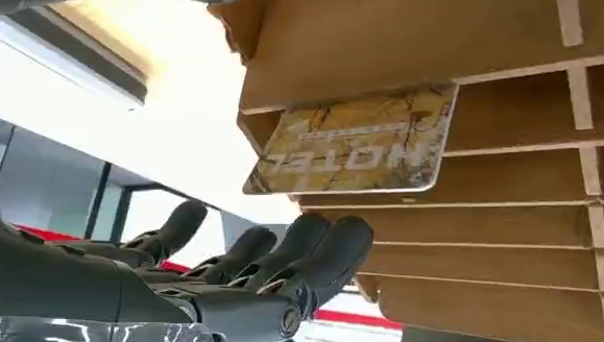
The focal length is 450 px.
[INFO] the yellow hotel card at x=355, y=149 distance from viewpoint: 12 centimetres.
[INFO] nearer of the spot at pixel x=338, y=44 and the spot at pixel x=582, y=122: The spot at pixel x=582, y=122.
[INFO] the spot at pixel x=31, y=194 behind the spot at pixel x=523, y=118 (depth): 293 centimetres.
